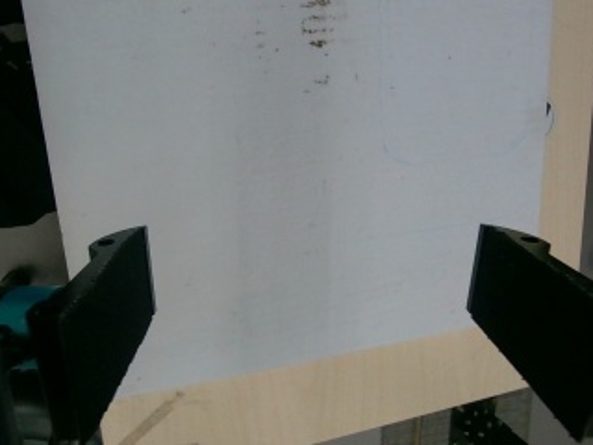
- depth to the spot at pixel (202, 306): 37.4 cm
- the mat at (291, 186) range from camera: 38.0 cm
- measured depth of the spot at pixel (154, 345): 36.7 cm
